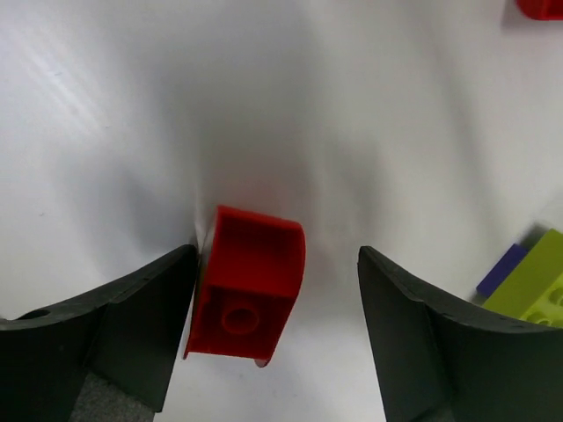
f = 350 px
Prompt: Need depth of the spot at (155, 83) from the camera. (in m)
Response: 0.118 m

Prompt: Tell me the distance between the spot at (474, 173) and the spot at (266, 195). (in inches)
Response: 3.7 in

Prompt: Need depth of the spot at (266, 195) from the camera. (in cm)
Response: 14.3 cm

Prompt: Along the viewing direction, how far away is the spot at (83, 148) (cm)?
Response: 12.4 cm

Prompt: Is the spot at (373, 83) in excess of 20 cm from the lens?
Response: no

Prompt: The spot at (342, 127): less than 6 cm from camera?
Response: no

